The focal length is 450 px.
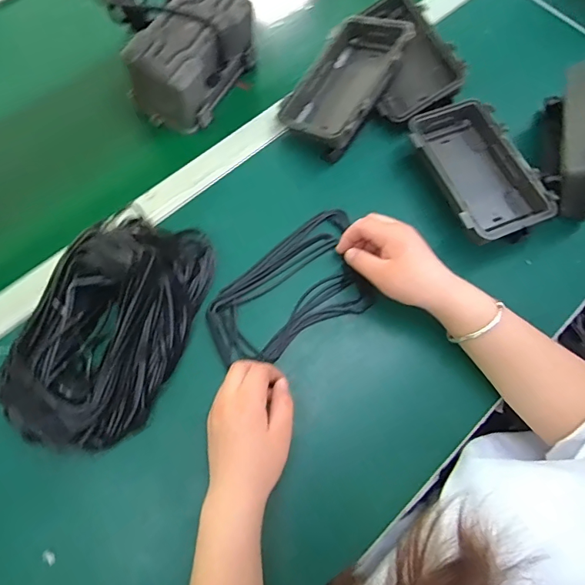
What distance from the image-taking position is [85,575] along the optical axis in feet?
1.285

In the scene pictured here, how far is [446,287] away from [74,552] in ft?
1.369

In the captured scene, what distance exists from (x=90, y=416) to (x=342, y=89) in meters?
0.477

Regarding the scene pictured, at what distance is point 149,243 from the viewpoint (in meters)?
0.446

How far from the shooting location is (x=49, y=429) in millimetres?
392

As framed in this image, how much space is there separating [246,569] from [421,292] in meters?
0.284

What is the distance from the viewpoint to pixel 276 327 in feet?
1.571

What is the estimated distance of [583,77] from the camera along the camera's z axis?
48.9cm

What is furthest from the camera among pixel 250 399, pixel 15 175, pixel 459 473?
pixel 15 175

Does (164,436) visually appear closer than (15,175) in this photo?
Yes

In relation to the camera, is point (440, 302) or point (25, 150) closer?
point (440, 302)

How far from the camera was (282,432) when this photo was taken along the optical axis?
38.4 cm

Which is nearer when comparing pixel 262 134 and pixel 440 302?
pixel 440 302

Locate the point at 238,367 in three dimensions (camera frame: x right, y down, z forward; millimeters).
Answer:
(-51, 70, 416)

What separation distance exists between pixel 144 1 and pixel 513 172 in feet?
1.874

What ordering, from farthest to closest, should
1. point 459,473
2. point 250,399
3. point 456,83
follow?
point 456,83, point 250,399, point 459,473

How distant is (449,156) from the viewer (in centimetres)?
54.6

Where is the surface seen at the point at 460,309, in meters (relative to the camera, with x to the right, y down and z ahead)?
(0.161, 0.017, 0.427)

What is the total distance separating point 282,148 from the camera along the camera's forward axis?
56.0 centimetres

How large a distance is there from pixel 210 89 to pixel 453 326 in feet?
1.350

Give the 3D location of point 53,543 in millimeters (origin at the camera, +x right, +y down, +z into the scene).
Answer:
(-213, 224, 397)

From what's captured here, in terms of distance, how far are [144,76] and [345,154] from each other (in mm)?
254

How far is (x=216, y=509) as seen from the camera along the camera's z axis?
1.185 feet
